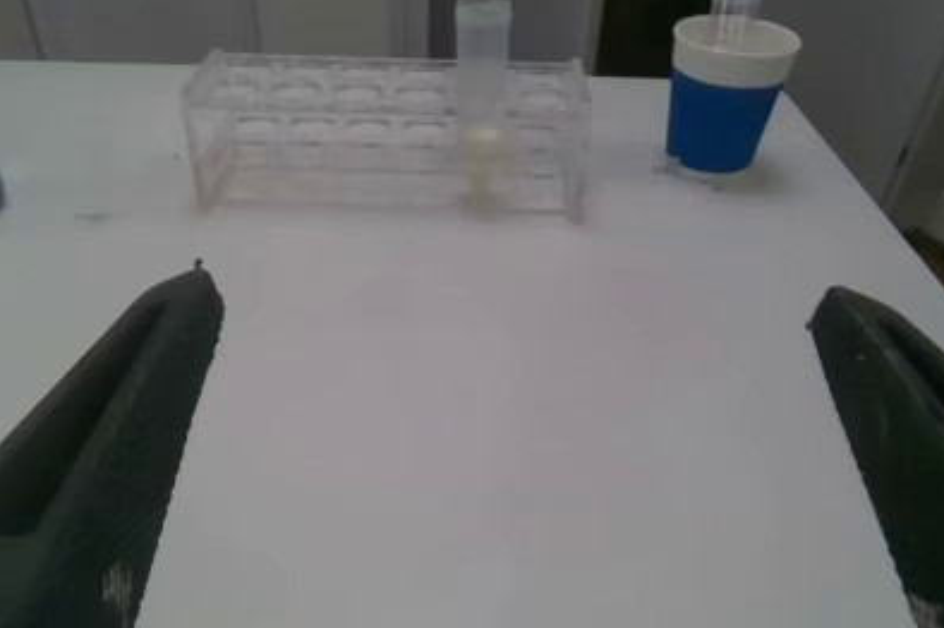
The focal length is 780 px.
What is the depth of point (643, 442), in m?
0.341
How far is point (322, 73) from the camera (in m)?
0.501
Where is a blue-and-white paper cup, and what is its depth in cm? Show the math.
Location: (727, 82)
Opposite edges: (672, 92), (775, 99)
Apparent size = √((775 − 672)² + (99 − 92)²) = 103 px
Physical size ≈ 6.4 cm
Distance = focal length × physical size ÷ apparent size = 780 × 6.4 ÷ 103 = 48.5 cm
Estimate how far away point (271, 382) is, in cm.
36.6
